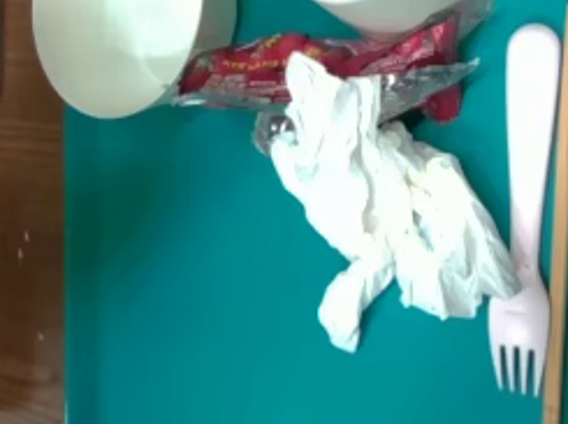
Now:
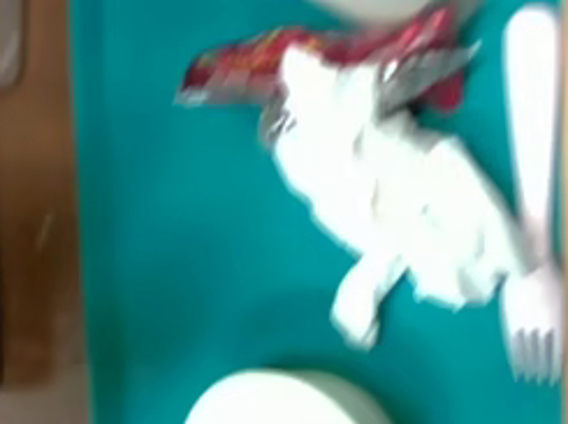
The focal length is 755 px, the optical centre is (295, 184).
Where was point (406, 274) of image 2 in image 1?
[394, 282]
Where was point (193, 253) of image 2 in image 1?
[172, 270]
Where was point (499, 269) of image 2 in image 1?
[486, 281]
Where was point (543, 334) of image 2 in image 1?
[527, 343]
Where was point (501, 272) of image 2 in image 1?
[488, 283]
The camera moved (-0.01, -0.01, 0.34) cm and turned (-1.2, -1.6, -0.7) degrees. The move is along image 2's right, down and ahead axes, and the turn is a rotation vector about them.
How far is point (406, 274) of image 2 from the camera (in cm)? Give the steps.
Same point in image 1: (394, 282)
Lens distortion: small
Without the rotation = (394, 282) rotated by (1.2, 1.6, 0.7) degrees = (414, 268)
Shift in x = 414 - 406 = 8 px, too small to triangulate
Depth by eye: about 35.8 cm
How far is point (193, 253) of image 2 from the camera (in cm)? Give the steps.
Same point in image 1: (172, 270)
Lens distortion: small
Without the rotation = (172, 270) rotated by (1.2, 1.6, 0.7) degrees = (193, 252)
Shift in y = 252 - 253 = -1 px, too small to triangulate
Depth by eye: about 42.8 cm
